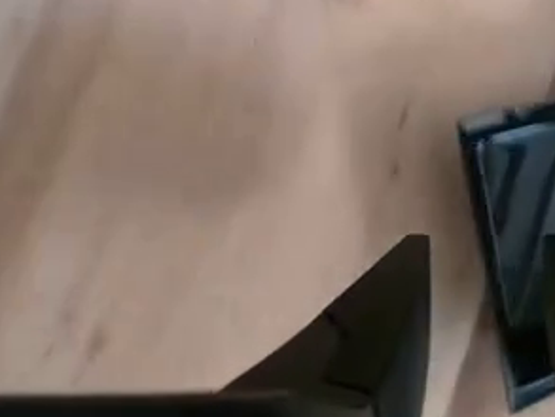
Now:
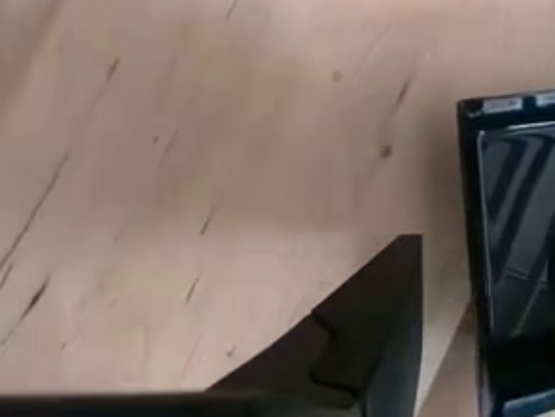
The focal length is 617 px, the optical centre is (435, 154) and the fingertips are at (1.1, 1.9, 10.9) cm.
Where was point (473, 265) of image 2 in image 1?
[487, 262]
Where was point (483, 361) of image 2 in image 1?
[503, 344]
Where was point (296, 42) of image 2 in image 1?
[306, 83]
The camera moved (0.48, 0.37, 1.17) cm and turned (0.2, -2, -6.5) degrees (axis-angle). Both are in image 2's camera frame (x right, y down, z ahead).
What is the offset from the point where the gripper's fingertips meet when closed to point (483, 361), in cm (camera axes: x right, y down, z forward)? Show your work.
In image 1: (503, 344)
Lens distortion: small
Corrected for the turn = (503, 344) rotated by (-0.2, 2, 6.5) degrees = (503, 355)
Parallax in x = 503 - 483 = 20 px
Pixels from centre = 503 - 435 = 68 px
Depth = (focal length * move right - pixels from centre * move ahead) / parallax = (617 * 0.48 - 68 * 1.17) / 20 = (296.16 - 79.56) / 20 = 216.6 / 20 = 10.8 cm
Right of the camera = (x - centre x) * depth / focal length = (483 - 435) * 10.8 / 617 = 0.8 cm
Down from the camera = (y - centre y) * depth / focal length = (361 - 154) * 10.8 / 617 = 3.6 cm
Offset = (right, down, depth) - fingertips = (0.8, 3.6, 10.8) - (1.1, 1.9, 10.9) = (-0.3, 1.7, -0.1) cm
Between the fingers? maybe
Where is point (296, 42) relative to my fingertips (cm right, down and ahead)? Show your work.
In image 1: (306, 83)
Lens distortion: small
Corrected for the turn = (306, 83) rotated by (-0.2, 2, 6.5) degrees = (337, 73)
Parallax in x = 337 - 296 = 41 px
Pixels from centre = 337 - 435 = -98 px
Depth = (focal length * move right - pixels from centre * move ahead) / parallax = (617 * 0.48 - (-98) * 1.17) / 41 = (296.16 - (-114.66)) / 41 = 410.82 / 41 = 10.0 cm
Right of the camera = (x - centre x) * depth / focal length = (296 - 435) * 10.0 / 617 = -2.3 cm
Down from the camera = (y - centre y) * depth / focal length = (42 - 154) * 10.0 / 617 = -1.8 cm
Offset = (right, down, depth) - fingertips = (-2.3, -1.8, 10.0) - (1.1, 1.9, 10.9) = (-3.4, -3.7, -0.9) cm
Between the fingers? no
